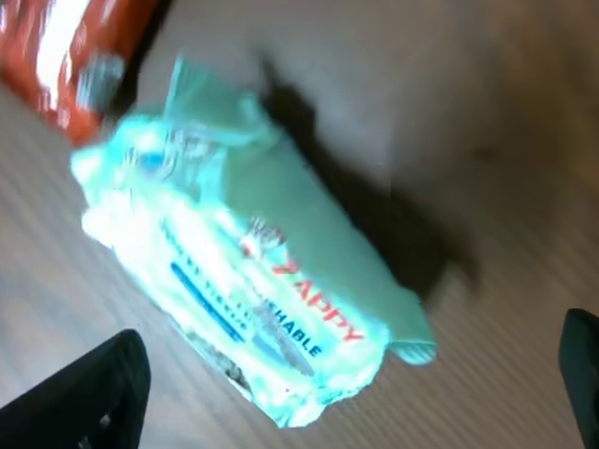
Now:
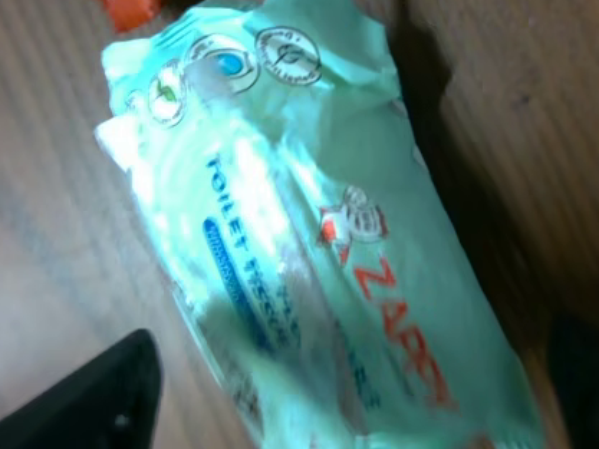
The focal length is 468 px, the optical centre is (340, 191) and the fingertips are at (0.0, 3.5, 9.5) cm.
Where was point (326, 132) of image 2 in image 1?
[229, 183]
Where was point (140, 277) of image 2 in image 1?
[148, 317]
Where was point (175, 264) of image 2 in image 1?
[162, 298]
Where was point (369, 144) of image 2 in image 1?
[265, 179]
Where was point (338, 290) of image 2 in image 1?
[266, 283]
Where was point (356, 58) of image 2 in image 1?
[237, 128]
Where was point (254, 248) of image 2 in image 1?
[206, 273]
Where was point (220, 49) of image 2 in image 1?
[145, 153]
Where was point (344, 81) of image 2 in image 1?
[232, 147]
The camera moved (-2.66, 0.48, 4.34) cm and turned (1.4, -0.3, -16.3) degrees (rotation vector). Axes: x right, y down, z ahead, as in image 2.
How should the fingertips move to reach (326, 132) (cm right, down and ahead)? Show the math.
In image 1: (229, 183)
Lens distortion: small
With the camera's turn undone = (229, 183) rotated by (-1.4, 0.3, 16.3) degrees = (237, 164)
Disparity in x = 237 - 326 = -89 px
Pixels from centre = 237 - 340 = -103 px
Depth = (focal length × move right - pixels from centre × move ahead) / disparity = (468 × (-2.66) - (-103) × 4.34) / (-89) = (-1244.88 - (-447.02)) / (-89) = -797.86 / (-89) = 9.0 cm
Right of the camera = (x - centre x) × depth / focal length = (326 - 340) × 9.0 / 468 = -0.3 cm
Down from the camera = (y - centre y) × depth / focal length = (132 - 191) × 9.0 / 468 = -1.1 cm
Offset = (right, down, depth) - fingertips = (-0.3, -1.1, 9.0) - (0.0, 3.5, 9.5) = (-0.3, -4.6, -0.5) cm
Between the fingers? no
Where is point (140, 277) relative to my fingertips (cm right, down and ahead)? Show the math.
In image 1: (148, 317)
Lens distortion: small
With the camera's turn undone = (148, 317) rotated by (-1.4, 0.3, 16.3) degrees = (120, 270)
Disparity in x = 120 - 140 = -20 px
Pixels from centre = 120 - 340 = -220 px
Depth = (focal length × move right - pixels from centre × move ahead) / disparity = (468 × (-2.66) - (-220) × 4.34) / (-20) = (-1244.88 - (-954.8)) / (-20) = -290.08 / (-20) = 14.5 cm
Right of the camera = (x - centre x) × depth / focal length = (140 - 340) × 14.5 / 468 = -6.2 cm
Down from the camera = (y - centre y) × depth / focal length = (277 - 191) × 14.5 / 468 = 2.7 cm
Offset = (right, down, depth) - fingertips = (-6.2, 2.7, 14.5) - (0.0, 3.5, 9.5) = (-6.2, -0.8, 5.0) cm
Between the fingers? no
